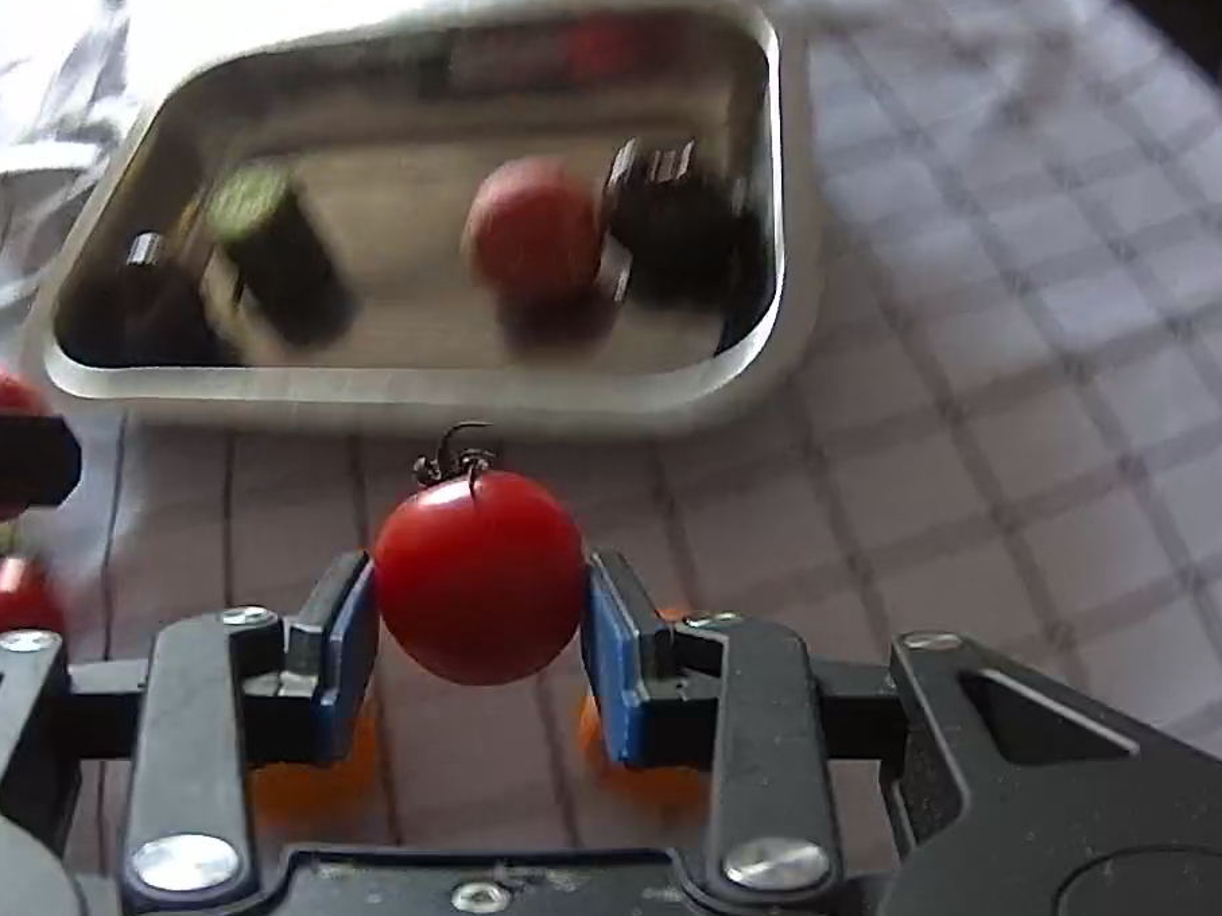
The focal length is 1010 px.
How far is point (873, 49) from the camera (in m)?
0.35
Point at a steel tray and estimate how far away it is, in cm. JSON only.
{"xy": [390, 124], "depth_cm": 37.3}
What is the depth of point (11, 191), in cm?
42.9
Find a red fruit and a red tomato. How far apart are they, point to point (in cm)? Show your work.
Red fruit: pixel (531, 233), depth ≈ 28.6 cm
Red tomato: pixel (478, 567), depth ≈ 12.7 cm
Gap across the image ≈ 5.9 cm
Depth gap = 28.6 − 12.7 = 15.9 cm
Distance = √(gap across the image² + depth gap²) = √(5.9² + 15.9²) = 17.0 cm
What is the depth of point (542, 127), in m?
0.35
